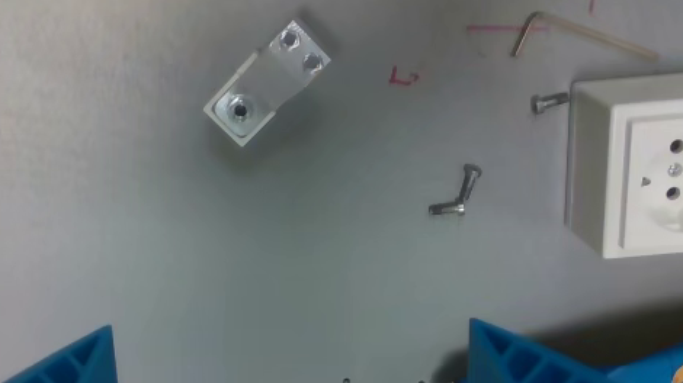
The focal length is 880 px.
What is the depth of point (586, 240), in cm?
36.7
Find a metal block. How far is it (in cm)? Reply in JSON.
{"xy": [268, 80], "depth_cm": 34.6}
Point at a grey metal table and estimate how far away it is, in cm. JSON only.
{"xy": [252, 287], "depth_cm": 40.7}
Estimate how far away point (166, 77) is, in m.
0.369
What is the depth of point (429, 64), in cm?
36.8
